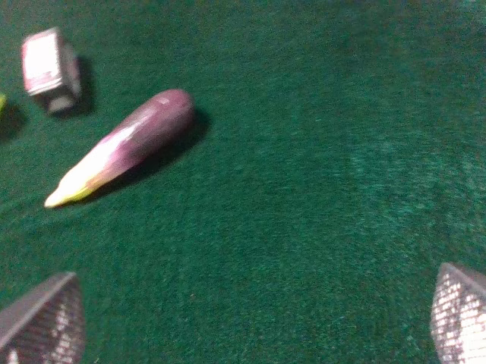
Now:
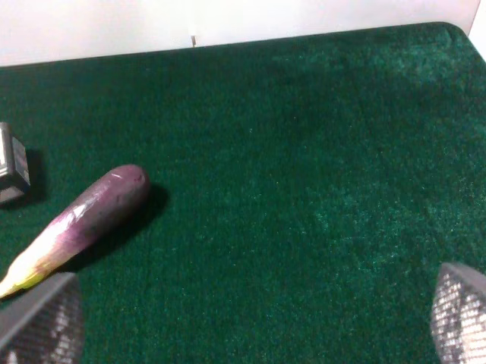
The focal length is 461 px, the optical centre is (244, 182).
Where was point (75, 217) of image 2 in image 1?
[124, 139]
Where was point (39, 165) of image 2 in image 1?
[88, 75]
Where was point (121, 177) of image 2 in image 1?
[166, 103]
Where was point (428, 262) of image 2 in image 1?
[453, 217]
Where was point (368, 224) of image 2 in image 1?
[401, 173]
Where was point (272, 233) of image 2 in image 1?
[306, 172]
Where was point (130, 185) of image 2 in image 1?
[175, 112]
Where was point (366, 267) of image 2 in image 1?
[392, 215]
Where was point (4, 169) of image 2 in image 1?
[59, 79]
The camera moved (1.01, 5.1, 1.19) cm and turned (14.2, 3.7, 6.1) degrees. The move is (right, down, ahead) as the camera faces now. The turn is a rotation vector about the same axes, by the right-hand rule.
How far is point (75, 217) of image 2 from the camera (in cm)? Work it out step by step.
Same point in image 1: (124, 139)
Lens distortion: small
With the camera's turn undone = (124, 139) rotated by (-14.2, -3.7, -6.1) degrees = (92, 269)
Parallax in y = 269 - 217 = 52 px
Pixels from centre = 269 - 182 = 87 px
Depth = (focal length · move down - pixels from centre · move ahead) / parallax = (461 · 5.1 - 87 · 1.19) / 52 = (2351.1 - 103.53) / 52 = 2247.57 / 52 = 43.2 cm
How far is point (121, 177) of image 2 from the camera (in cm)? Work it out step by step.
Same point in image 1: (166, 103)
Lens distortion: small
With the camera's turn undone = (166, 103) rotated by (-14.2, -3.7, -6.1) degrees = (134, 228)
Parallax in y = 228 - 177 = 51 px
Pixels from centre = 228 - 182 = 46 px
Depth = (focal length · move down - pixels from centre · move ahead) / parallax = (461 · 5.1 - 46 · 1.19) / 51 = (2351.1 - 54.74) / 51 = 2296.36 / 51 = 45.0 cm
